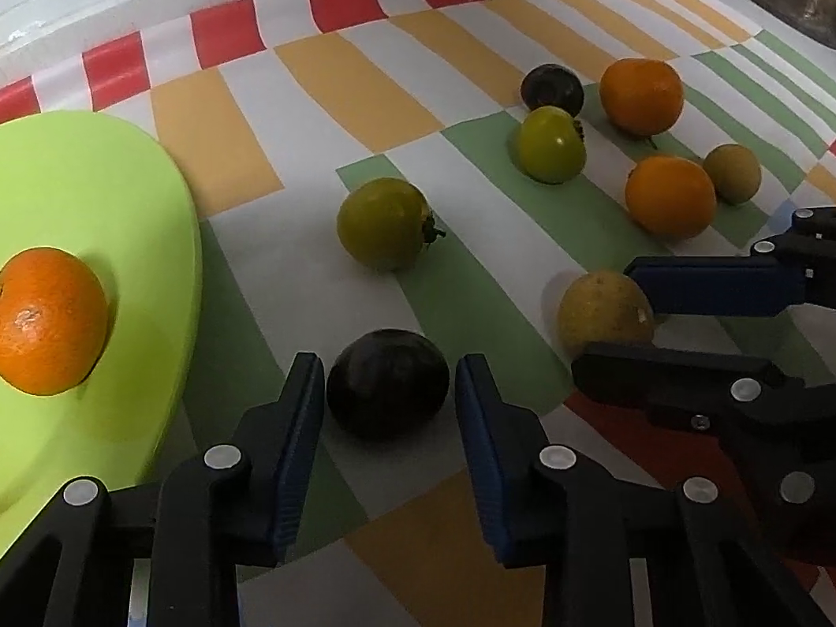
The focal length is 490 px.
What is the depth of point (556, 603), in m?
0.049
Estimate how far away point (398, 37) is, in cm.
24.8
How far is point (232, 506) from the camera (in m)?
0.068
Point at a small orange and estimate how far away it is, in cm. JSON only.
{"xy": [641, 94], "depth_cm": 17.9}
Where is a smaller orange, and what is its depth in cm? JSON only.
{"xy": [668, 190], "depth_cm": 14.6}
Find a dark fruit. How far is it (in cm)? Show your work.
Pixel: (387, 382)
Opposite edges: (337, 421), (437, 348)
Span in the image = √((437 - 337)² + (421 - 348)²) = 124 px
True span ≈ 2.9 cm
Depth = focal length × true span / span in the image = 490 × 2.9 / 124 = 11.5 cm
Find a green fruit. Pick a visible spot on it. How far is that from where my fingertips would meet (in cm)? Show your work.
Where the fingertips would meet: pixel (388, 370), depth ≈ 13.1 cm
Green fruit: pixel (383, 218), depth ≈ 13.7 cm
Ahead = object depth - fingertip depth = 13.7 - 13.1 = 0.6 cm
Right of the fingertips ≈ -0.1 cm
Down from the fingertips ≈ -4.2 cm
Distance = √(ahead² + right² + down²) = √(0.6² + (-0.1)² + (-4.2)²) = 4.2 cm
